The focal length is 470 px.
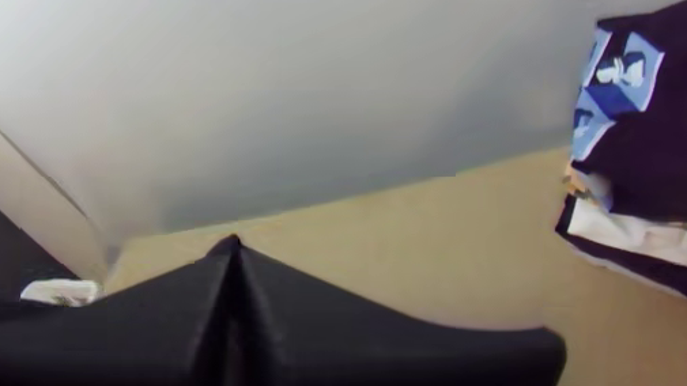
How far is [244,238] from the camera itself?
755 millimetres

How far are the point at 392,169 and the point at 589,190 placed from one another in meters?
0.479

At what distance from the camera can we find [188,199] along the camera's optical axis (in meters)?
1.012

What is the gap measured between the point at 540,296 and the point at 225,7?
1.829 feet

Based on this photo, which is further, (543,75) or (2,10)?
(2,10)

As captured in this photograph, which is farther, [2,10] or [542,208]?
[2,10]

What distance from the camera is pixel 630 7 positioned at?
49.8cm

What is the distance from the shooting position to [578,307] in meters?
0.405

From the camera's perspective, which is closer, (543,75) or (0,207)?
(543,75)

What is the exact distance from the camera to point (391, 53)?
25.04 inches

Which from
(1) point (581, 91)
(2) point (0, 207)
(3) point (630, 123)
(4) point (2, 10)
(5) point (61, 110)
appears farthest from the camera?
(2) point (0, 207)

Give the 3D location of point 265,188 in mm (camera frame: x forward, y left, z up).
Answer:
(919, 153, 9)

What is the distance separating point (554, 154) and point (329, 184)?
439 mm

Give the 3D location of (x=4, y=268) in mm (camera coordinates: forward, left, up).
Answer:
(1453, 1283, -337)

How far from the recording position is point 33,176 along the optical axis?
1.157 m

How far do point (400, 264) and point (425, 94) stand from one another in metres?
0.260

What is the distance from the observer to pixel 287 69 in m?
0.691

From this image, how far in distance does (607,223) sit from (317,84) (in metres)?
0.482

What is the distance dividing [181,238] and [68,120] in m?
0.393

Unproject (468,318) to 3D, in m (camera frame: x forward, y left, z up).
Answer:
(0.465, -0.134, -0.131)

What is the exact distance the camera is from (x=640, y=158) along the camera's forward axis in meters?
0.278

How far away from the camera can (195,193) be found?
3.246ft

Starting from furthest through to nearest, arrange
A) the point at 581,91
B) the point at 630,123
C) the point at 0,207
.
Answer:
the point at 0,207
the point at 581,91
the point at 630,123
